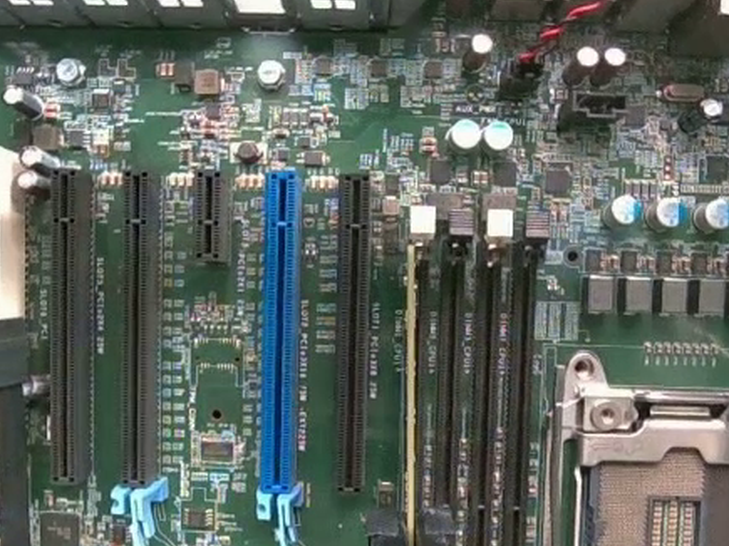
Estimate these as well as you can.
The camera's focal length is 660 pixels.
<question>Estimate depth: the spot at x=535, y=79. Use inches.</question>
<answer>Somewhere near 7.2 inches.</answer>
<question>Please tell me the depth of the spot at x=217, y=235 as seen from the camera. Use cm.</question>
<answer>That's 18.5 centimetres.</answer>
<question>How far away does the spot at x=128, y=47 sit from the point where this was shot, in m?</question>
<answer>Its depth is about 0.197 metres.</answer>
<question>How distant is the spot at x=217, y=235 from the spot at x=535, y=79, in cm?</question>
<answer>They're about 9.7 centimetres apart.</answer>
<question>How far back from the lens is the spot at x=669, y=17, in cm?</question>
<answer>The camera is 18.4 centimetres from the spot at x=669, y=17.</answer>
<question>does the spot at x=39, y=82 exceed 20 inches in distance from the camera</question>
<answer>no</answer>
